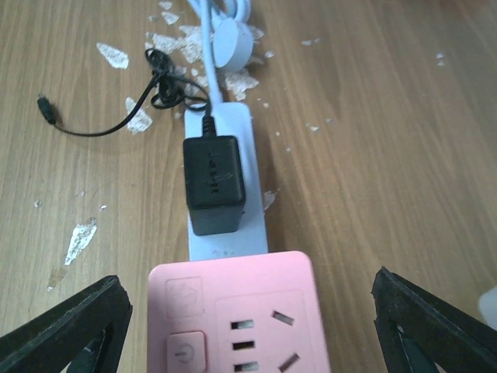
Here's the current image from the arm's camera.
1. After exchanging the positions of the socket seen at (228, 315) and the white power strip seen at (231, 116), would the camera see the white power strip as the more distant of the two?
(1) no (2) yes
1
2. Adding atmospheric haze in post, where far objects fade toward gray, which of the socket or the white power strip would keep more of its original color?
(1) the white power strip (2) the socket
2
